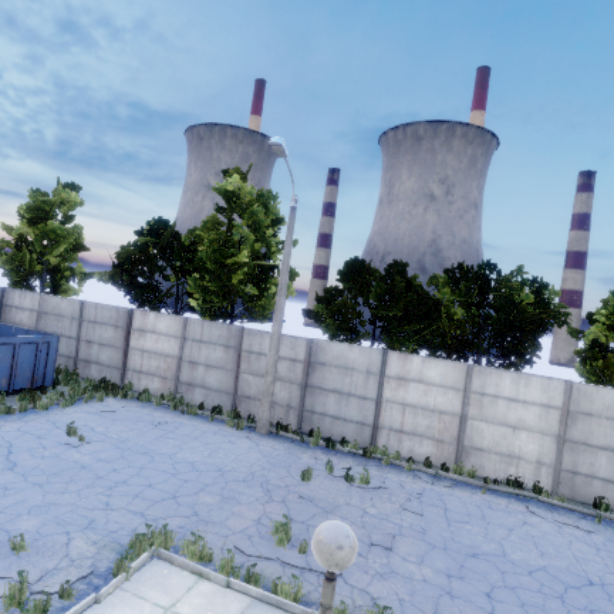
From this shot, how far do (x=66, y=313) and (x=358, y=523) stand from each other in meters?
17.5

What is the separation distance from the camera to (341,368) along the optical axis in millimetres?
17442

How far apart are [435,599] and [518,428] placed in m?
8.45

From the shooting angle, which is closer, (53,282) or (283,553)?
(283,553)

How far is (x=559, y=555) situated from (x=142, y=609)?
9455mm

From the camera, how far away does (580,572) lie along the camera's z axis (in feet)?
34.5

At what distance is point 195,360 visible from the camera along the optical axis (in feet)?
63.7

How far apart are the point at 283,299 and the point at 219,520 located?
8566 mm

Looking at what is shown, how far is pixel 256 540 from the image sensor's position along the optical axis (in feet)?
30.9

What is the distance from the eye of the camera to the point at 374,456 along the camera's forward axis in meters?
16.2

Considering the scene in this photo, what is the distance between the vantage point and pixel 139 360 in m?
20.3

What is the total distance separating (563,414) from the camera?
15122mm

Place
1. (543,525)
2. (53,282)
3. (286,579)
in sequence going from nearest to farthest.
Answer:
(286,579), (543,525), (53,282)

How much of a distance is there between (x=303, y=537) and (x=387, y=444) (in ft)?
24.6

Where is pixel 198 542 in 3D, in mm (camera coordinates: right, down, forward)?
(-2084, 4460, 8627)

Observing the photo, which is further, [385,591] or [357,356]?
[357,356]

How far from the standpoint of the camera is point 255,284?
66.8ft

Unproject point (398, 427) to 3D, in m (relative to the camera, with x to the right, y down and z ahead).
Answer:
(3.25, 4.32, 16.72)

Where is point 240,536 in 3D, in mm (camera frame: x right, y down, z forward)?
(-1408, 4797, 9562)

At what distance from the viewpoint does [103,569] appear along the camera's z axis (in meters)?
7.73

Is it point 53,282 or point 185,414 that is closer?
point 185,414

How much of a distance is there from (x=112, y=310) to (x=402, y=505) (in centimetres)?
1512

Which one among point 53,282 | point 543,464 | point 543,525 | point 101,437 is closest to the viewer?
point 543,525
